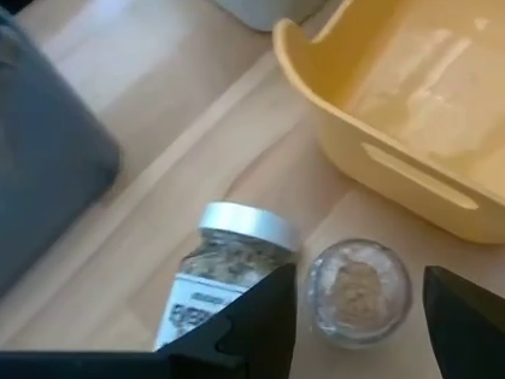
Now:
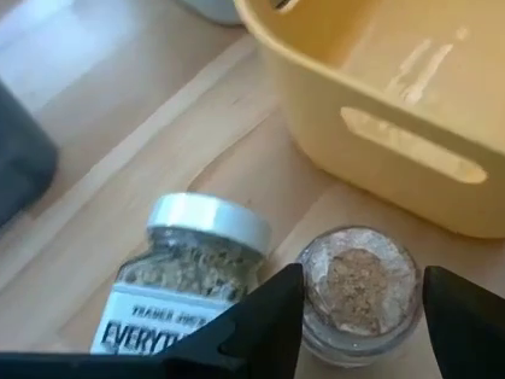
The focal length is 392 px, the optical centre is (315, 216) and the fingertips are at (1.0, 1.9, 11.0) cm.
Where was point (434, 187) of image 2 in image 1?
[439, 205]
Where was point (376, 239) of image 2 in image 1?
[375, 256]
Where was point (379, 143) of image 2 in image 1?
[392, 168]
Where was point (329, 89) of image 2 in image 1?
[352, 130]
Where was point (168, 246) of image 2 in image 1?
[216, 245]
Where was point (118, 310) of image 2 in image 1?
[181, 295]
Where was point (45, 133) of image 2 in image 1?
[110, 133]
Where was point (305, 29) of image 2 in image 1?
[332, 57]
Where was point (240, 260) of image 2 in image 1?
[273, 257]
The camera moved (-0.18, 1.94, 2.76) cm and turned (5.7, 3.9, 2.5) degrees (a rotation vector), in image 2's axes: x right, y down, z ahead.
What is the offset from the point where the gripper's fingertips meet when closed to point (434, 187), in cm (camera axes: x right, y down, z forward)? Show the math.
Same point in image 1: (439, 205)
Lens distortion: small
Without the rotation = (439, 205) rotated by (-5.7, -3.9, -2.5) degrees = (411, 239)
Parallax in y = 239 - 187 = 52 px
Pixels from centre = 239 - 216 = 23 px
Depth = (focal length × move down - pixels from centre × move ahead) / parallax = (392 × 1.94 - 23 × 2.76) / 52 = (760.48 - 63.48) / 52 = 697 / 52 = 13.4 cm
Right of the camera = (x - centre x) × depth / focal length = (434 - 315) × 13.4 / 392 = 4.1 cm
Down from the camera = (y - centre y) × depth / focal length = (187 - 216) × 13.4 / 392 = -1.0 cm
Offset = (right, down, depth) - fingertips = (4.1, -1.0, 13.4) - (1.0, 1.9, 11.0) = (3.1, -2.9, 2.4) cm
If I closed now, would that point be between the fingertips? no
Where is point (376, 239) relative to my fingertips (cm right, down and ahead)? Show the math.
Same point in image 1: (375, 256)
Lens distortion: small
Without the rotation = (375, 256) rotated by (-5.7, -3.9, -2.5) degrees = (351, 293)
Parallax in y = 293 - 239 = 54 px
Pixels from centre = 293 - 216 = 77 px
Depth = (focal length × move down - pixels from centre × move ahead) / parallax = (392 × 1.94 - 77 × 2.76) / 54 = (760.48 - 212.52) / 54 = 547.96 / 54 = 10.1 cm
Right of the camera = (x - centre x) × depth / focal length = (376 - 315) × 10.1 / 392 = 1.6 cm
Down from the camera = (y - centre y) × depth / focal length = (239 - 216) × 10.1 / 392 = 0.6 cm
Offset = (right, down, depth) - fingertips = (1.6, 0.6, 10.1) - (1.0, 1.9, 11.0) = (0.6, -1.3, -0.9) cm
If I closed now, would that point be between the fingertips? maybe
